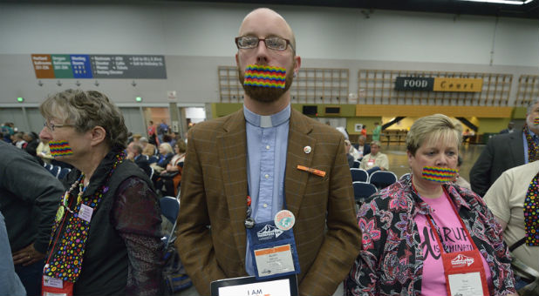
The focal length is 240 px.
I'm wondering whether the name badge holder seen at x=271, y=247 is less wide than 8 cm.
no
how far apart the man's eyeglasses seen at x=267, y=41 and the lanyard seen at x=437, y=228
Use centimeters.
roughly 74.7 cm
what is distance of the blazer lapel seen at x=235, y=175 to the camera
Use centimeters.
roughly 57.9 cm
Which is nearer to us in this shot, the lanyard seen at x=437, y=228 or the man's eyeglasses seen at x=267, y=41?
the man's eyeglasses
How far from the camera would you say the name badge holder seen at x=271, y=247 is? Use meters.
roughly 0.576 m
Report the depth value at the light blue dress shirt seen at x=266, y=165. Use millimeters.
roughly 596 mm
